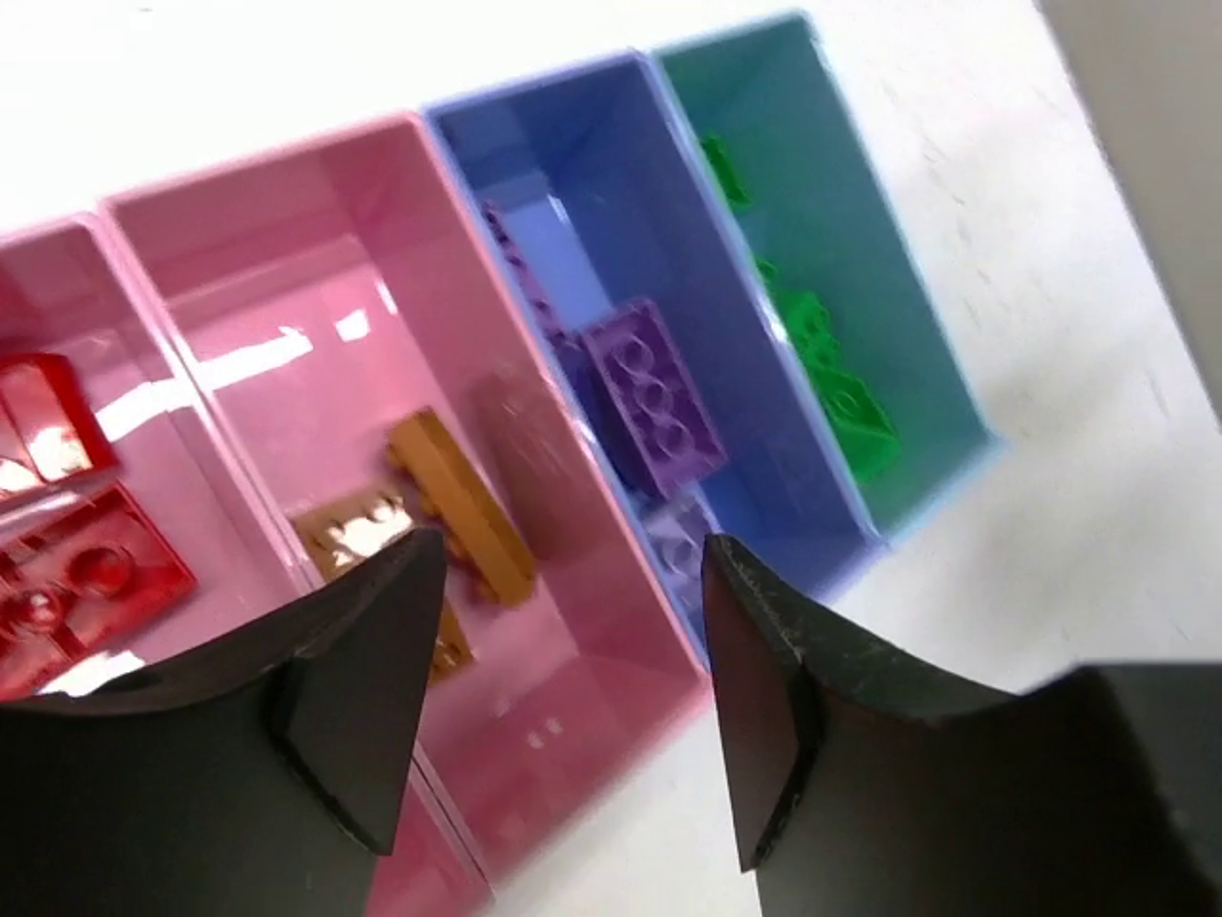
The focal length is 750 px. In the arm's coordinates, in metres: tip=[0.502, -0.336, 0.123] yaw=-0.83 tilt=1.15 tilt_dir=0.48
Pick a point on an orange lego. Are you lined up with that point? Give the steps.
Orange lego: at (455, 495)
Spot straight below the gripper: (426, 572)
Offset right in the image: about 0.003 m
Offset up in the image: about 0.023 m
Image right, in the arm's axes = (cos(yaw), sin(yaw)) = (cos(-0.83), sin(-0.83)) = (0.675, -0.738)
Image up, in the arm's axes = (-sin(yaw), cos(yaw)) = (0.738, 0.675)
Move = offset right * image right + offset up * image up = 0.003 * (0.675, -0.738) + 0.023 * (0.738, 0.675) = (0.019, 0.013) m
New position = tip + move = (0.502, -0.336) + (0.019, 0.013) = (0.521, -0.323) m
Length of the move = sqrt(0.019^2 + 0.013^2) = 0.023 m
Lined up (within 0.02 m)? 0.023 >= 0.02, so no
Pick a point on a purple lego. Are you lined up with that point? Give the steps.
Purple lego: at (638, 363)
Spot straight below the gripper: (426, 572)
Offset right in the image: about 0.063 m
Offset up in the image: about 0.072 m
Image right, in the arm's axes = (cos(yaw), sin(yaw)) = (cos(-0.83), sin(-0.83)) = (0.675, -0.738)
Image up, in the arm's axes = (-sin(yaw), cos(yaw)) = (0.738, 0.675)
Move = offset right * image right + offset up * image up = 0.063 * (0.675, -0.738) + 0.072 * (0.738, 0.675) = (0.096, 0.002) m
New position = tip + move = (0.502, -0.336) + (0.096, 0.002) = (0.598, -0.334) m
Length of the move = sqrt(0.096^2 + 0.002^2) = 0.096 m
Lined up (within 0.02 m)? 0.096 >= 0.02, so no
